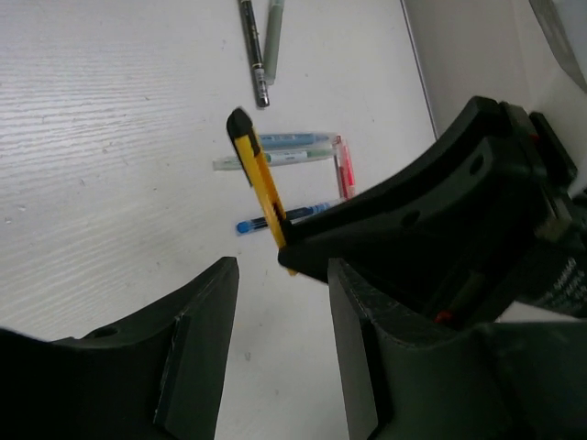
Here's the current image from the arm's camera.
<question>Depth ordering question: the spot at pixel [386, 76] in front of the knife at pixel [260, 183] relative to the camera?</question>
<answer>no</answer>
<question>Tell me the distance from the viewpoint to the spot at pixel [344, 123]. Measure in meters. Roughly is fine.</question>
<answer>That's 0.41 meters.</answer>
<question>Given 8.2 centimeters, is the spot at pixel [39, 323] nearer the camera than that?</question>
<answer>no</answer>
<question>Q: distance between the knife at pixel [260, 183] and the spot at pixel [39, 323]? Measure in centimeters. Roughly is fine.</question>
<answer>Roughly 14 centimeters in a straight line.</answer>
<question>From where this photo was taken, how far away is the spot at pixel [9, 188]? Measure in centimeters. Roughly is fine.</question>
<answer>About 19 centimeters.</answer>
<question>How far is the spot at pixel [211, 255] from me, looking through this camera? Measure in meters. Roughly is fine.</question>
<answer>The camera is 0.27 meters from the spot at pixel [211, 255].</answer>
